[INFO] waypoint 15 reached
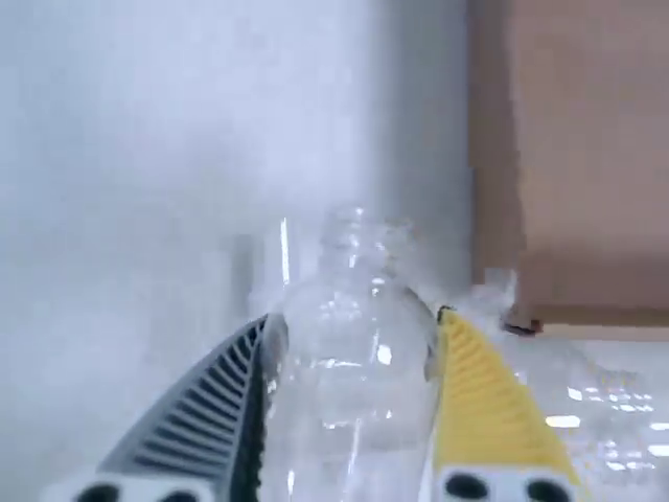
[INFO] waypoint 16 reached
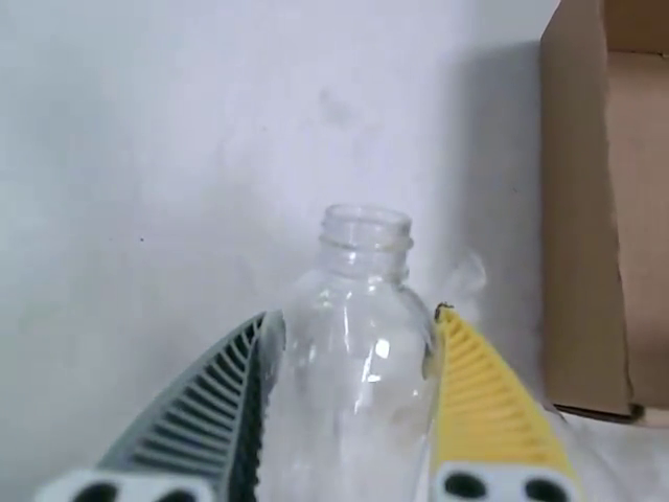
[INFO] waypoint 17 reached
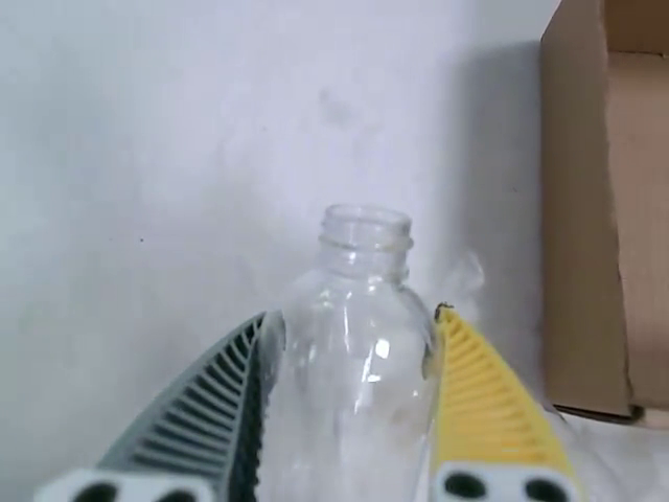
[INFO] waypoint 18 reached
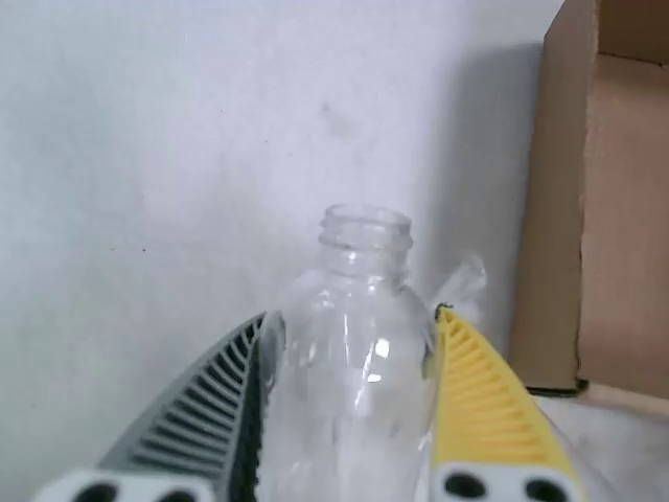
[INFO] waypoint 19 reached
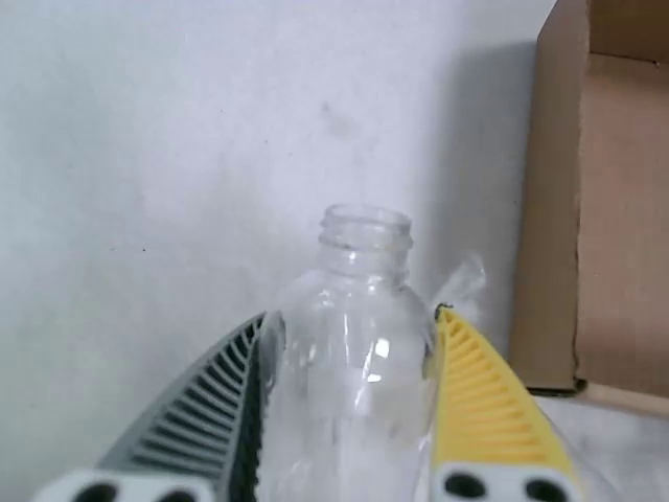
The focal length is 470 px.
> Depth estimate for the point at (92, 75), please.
24.2 cm
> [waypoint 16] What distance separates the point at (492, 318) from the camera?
19.2 cm
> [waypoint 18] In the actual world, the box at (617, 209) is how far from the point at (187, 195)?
19.0 cm
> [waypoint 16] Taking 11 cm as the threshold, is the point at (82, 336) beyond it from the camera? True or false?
True
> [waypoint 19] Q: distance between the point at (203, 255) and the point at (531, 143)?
15.6 cm
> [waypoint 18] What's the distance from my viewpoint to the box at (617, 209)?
20.3 cm
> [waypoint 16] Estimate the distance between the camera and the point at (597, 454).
17.6 cm
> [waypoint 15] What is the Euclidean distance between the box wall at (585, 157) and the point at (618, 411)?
10.8 cm
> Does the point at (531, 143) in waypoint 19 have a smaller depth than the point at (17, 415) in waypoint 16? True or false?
False
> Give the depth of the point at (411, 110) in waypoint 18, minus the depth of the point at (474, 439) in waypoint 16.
14.2 cm
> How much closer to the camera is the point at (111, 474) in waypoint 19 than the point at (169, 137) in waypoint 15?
13.9 cm
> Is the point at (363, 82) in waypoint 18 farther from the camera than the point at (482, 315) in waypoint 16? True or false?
True
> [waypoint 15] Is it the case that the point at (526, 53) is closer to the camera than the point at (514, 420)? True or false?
False
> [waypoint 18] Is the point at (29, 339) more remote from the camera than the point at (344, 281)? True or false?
True
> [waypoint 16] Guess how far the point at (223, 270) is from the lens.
20.3 cm
